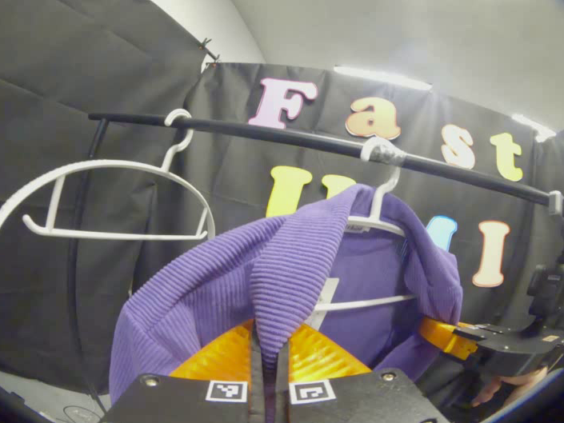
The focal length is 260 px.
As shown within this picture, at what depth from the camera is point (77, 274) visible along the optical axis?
68.9cm

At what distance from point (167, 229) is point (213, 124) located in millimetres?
758

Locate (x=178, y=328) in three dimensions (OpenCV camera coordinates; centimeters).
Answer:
(-6.0, 8.3, 13.2)

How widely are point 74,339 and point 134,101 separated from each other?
3.242 feet

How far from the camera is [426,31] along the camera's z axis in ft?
4.582

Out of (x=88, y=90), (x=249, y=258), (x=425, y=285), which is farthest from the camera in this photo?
(x=88, y=90)

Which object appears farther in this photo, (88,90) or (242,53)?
(242,53)

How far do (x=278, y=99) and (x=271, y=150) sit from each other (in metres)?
0.288

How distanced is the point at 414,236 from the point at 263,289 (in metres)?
0.178

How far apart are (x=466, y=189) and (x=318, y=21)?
2111 millimetres

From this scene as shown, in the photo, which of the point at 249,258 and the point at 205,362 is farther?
the point at 249,258

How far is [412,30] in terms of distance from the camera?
57.34 inches

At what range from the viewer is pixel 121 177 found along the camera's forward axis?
2.721 feet

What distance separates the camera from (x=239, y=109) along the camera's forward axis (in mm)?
1041

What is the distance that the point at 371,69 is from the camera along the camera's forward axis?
2247mm

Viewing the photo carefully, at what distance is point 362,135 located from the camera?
37.28 inches

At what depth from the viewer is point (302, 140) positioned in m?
0.269

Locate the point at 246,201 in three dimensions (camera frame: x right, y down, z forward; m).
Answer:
(-0.136, -0.040, 0.961)

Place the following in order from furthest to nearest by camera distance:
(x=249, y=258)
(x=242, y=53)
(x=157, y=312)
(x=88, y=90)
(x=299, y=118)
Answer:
1. (x=242, y=53)
2. (x=299, y=118)
3. (x=88, y=90)
4. (x=249, y=258)
5. (x=157, y=312)

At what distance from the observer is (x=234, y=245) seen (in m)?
0.165

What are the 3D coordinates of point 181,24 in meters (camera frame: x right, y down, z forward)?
(-0.518, -1.122, 0.925)

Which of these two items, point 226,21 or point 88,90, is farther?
point 226,21

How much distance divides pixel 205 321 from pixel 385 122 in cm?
104.1
